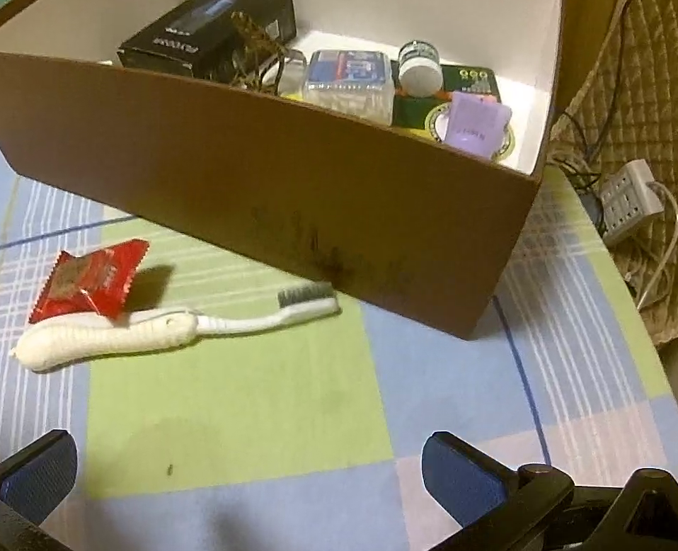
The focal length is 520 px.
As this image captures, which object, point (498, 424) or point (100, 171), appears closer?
point (498, 424)

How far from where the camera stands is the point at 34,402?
240 millimetres

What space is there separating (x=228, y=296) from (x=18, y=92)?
0.562ft

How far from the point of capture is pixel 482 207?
19.1 centimetres

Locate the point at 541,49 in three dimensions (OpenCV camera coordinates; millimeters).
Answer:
(159, -171, 357)

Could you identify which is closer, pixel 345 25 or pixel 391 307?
pixel 391 307

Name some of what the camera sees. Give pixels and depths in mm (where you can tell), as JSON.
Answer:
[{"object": "small jar", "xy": [420, 63], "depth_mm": 350}, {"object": "clear case", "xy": [347, 77]}, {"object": "black carton", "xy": [209, 27], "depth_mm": 358}]

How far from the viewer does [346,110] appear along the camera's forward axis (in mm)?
315

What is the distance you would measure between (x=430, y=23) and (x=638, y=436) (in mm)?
324

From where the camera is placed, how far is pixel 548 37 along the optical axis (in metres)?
0.343

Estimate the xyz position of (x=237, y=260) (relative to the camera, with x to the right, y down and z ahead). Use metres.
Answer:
(-0.057, -0.009, 0.295)

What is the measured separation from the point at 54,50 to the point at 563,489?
0.403 meters

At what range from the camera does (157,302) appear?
27.8cm

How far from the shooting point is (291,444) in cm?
23.4

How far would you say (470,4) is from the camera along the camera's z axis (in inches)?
13.98

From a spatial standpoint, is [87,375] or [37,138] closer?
[87,375]

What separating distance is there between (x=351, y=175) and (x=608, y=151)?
0.744m

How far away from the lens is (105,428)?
9.23 inches
